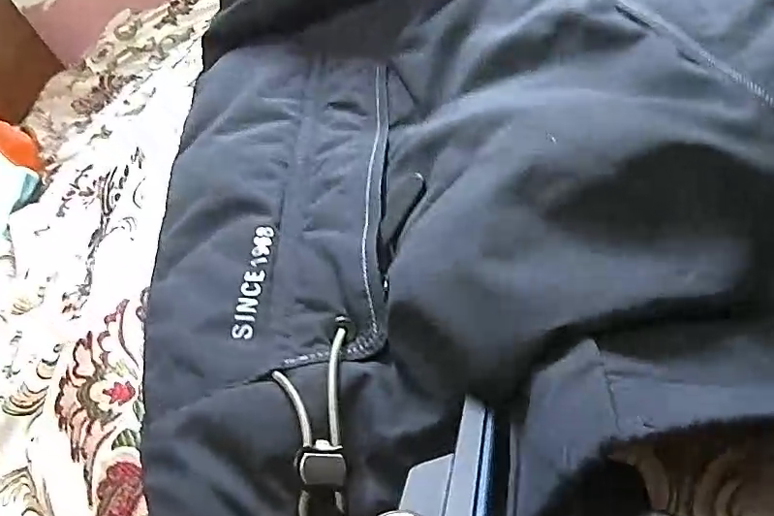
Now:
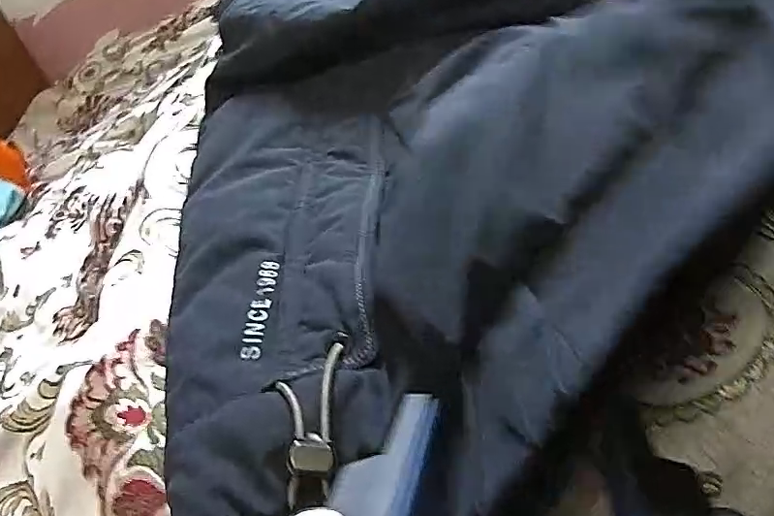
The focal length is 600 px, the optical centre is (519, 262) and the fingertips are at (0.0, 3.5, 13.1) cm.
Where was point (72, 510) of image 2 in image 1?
[64, 496]
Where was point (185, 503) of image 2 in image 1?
[174, 504]
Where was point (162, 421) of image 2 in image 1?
[144, 400]
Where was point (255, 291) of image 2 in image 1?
[249, 261]
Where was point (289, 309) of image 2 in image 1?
[284, 283]
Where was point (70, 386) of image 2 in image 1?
[61, 363]
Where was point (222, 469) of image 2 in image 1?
[214, 469]
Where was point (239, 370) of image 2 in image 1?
[230, 352]
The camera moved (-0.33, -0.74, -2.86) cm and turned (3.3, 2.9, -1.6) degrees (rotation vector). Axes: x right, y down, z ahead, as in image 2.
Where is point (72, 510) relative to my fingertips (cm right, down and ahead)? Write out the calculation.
In image 1: (64, 496)
Lens distortion: too large to triangulate
Depth by eye ≈ 19.6 cm
Right of the camera ≈ -20.2 cm
Down from the camera ≈ 11.2 cm
From the fingertips = (right, down, depth) − fingertips = (-20.2, 11.2, 19.6) − (0.0, 3.5, 13.1) = (-20.2, 7.7, 6.5) cm
Is that point where the fingertips would close? no
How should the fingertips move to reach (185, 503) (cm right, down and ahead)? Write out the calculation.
In image 1: (174, 504)
Lens distortion: too large to triangulate
Depth by eye ≈ 15.2 cm
Right of the camera ≈ -10.2 cm
Down from the camera ≈ 7.4 cm
From the fingertips = (right, down, depth) − fingertips = (-10.2, 7.4, 15.2) − (0.0, 3.5, 13.1) = (-10.2, 3.9, 2.1) cm
Is that point where the fingertips would close? no
